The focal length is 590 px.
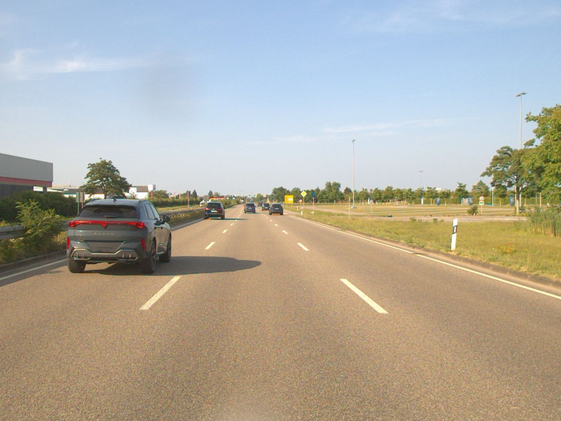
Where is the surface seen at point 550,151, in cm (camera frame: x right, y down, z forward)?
(1788, -368, 3971)

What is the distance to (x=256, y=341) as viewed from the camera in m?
6.71

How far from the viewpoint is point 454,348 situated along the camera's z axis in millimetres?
6547

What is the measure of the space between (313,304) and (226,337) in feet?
8.90

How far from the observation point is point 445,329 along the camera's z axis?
299 inches

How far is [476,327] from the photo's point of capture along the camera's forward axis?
7839 mm

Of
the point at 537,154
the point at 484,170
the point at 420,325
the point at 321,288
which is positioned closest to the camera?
the point at 420,325

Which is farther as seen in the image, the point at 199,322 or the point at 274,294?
the point at 274,294

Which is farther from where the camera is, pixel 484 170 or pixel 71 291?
pixel 484 170

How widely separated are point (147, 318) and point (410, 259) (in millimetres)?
11210

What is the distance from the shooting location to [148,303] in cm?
911

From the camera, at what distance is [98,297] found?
9.80m

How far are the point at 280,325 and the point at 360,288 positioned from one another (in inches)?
151

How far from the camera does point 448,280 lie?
12606 mm

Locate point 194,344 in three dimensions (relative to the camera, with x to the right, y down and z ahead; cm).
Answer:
(-95, 140, 650)

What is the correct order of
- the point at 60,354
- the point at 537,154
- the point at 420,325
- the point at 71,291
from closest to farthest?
the point at 60,354 → the point at 420,325 → the point at 71,291 → the point at 537,154

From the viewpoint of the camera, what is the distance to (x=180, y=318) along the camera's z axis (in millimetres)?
8026

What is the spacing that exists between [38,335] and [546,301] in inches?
315

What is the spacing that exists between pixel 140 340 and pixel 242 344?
1.15m

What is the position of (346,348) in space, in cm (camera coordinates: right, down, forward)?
(71, 142, 647)

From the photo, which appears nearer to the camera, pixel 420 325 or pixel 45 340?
pixel 45 340

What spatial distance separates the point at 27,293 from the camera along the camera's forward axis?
9995mm

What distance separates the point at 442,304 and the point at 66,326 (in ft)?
18.9
